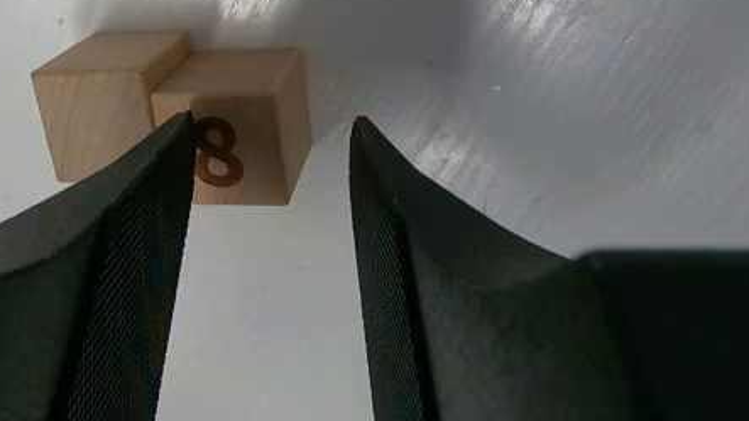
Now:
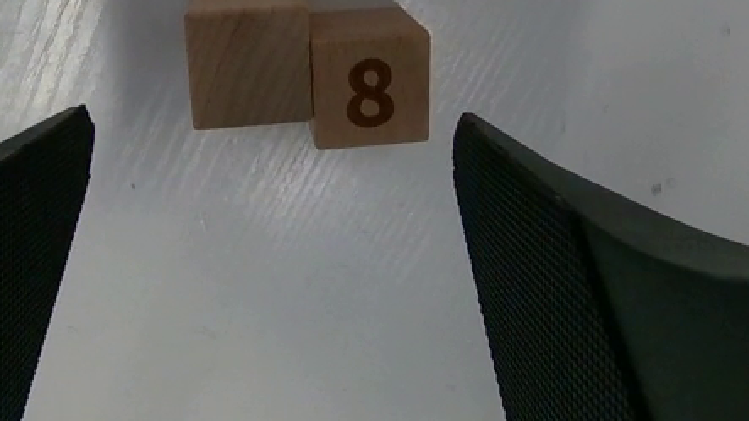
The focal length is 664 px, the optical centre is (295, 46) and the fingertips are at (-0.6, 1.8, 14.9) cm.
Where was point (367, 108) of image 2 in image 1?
[215, 168]
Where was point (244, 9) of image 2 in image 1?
[87, 68]
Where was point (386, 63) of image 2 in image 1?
[228, 122]
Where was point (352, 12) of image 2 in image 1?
[237, 52]
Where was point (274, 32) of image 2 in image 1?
[113, 92]
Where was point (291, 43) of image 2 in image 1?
[130, 101]
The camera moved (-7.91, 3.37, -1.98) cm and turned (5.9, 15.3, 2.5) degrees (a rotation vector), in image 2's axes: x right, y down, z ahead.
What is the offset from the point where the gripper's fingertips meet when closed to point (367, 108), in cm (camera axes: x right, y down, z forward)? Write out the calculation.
In image 1: (215, 168)
Lens distortion: small
With the camera's turn undone = (215, 168) rotated by (-5.9, -15.3, -2.5) degrees = (27, 260)
Shift in x = 27 - 367 = -340 px
Pixels from centre = 27 - 295 = -268 px
Depth = (focal length * move right - pixels from centre * move ahead) / shift = (664 * (-7.91) - (-268) * (-1.98)) / (-340) = (-5252.24 - 530.64) / (-340) = -5782.88 / (-340) = 17.0 cm
Right of the camera = (x - centre x) * depth / focal length = (367 - 295) * 17.0 / 664 = 1.8 cm
Down from the camera = (y - centre y) * depth / focal length = (108 - 46) * 17.0 / 664 = 1.6 cm
From the fingertips = (right, down, depth) - fingertips = (1.8, 1.6, 17.0) - (-0.6, 1.8, 14.9) = (2.4, -0.2, 2.1) cm
Between the fingers? maybe
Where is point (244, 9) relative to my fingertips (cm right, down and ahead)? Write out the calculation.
In image 1: (87, 68)
Lens distortion: small
With the camera's turn undone = (87, 68) rotated by (-5.9, -15.3, -2.5) degrees = (-132, 160)
Shift in x = -132 - 244 = -376 px
Pixels from centre = -132 - 295 = -427 px
Depth = (focal length * move right - pixels from centre * move ahead) / shift = (664 * (-7.91) - (-427) * (-1.98)) / (-376) = (-5252.24 - 845.46) / (-376) = -6097.7 / (-376) = 16.2 cm
Right of the camera = (x - centre x) * depth / focal length = (244 - 295) * 16.2 / 664 = -1.2 cm
Down from the camera = (y - centre y) * depth / focal length = (9 - 46) * 16.2 / 664 = -0.9 cm
From the fingertips = (right, down, depth) - fingertips = (-1.2, -0.9, 16.2) - (-0.6, 1.8, 14.9) = (-0.6, -2.7, 1.3) cm
Between the fingers? no
